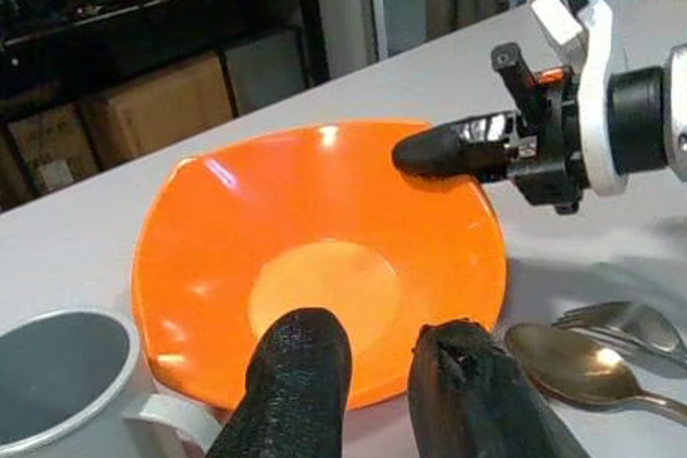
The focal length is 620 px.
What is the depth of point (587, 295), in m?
0.36
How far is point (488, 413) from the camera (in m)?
0.07
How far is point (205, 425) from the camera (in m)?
0.23
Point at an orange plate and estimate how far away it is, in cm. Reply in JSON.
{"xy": [271, 225], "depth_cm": 39.3}
